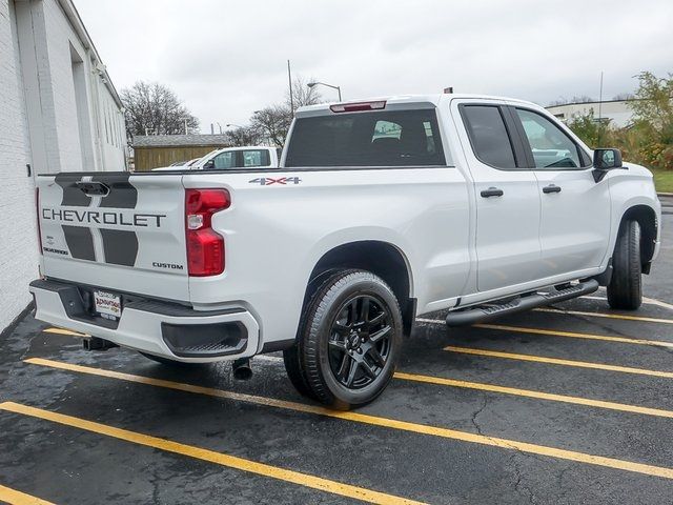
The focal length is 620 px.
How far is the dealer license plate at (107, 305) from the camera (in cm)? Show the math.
Edge pixels: (107, 292), (107, 318)
Physical size: about 15.7 cm
Size in pixels = 318 - 292 = 26 px
Depth = focal length * physical size / size in pixels = 620 * 15.7 / 26 = 374.4 cm
